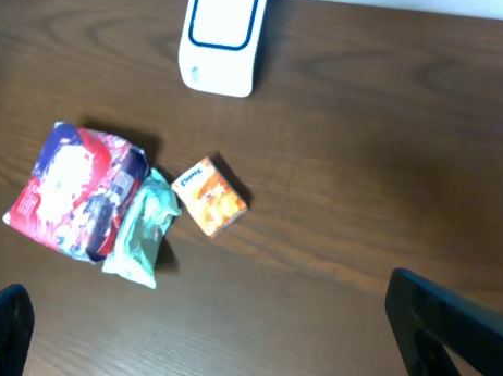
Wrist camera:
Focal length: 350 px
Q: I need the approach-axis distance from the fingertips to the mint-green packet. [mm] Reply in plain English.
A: The remaining forward travel before the fingers are even with the mint-green packet is 253mm.
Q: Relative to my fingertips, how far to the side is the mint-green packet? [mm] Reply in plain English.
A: To be in line with the mint-green packet, the fingertips should slide 50mm to the left.
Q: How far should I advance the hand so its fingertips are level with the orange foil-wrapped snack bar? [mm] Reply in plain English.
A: The forward distance from the fingertips along the approach axis to the orange foil-wrapped snack bar is 258mm.
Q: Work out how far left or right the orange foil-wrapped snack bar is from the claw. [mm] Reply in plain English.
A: With respect to the gripper tips, the lateral displacement of the orange foil-wrapped snack bar is 16mm to the right.
